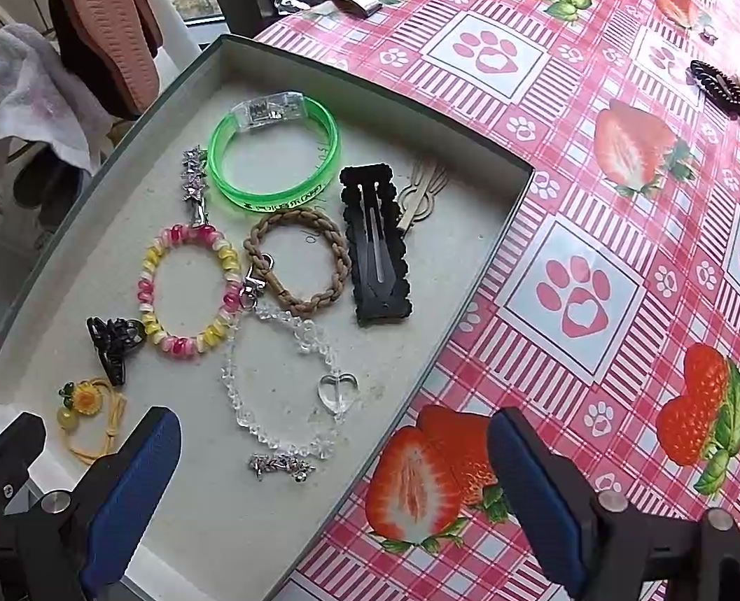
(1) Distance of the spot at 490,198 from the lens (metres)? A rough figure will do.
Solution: Approximately 0.23 m.
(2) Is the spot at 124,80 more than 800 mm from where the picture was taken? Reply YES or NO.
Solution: NO
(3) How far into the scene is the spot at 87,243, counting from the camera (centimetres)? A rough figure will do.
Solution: 23 cm.
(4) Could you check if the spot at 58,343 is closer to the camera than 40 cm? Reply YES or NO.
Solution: YES
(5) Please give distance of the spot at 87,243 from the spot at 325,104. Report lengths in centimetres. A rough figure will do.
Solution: They're about 17 cm apart.
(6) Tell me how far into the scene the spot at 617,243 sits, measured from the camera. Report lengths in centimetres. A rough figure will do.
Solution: It's about 23 cm away.
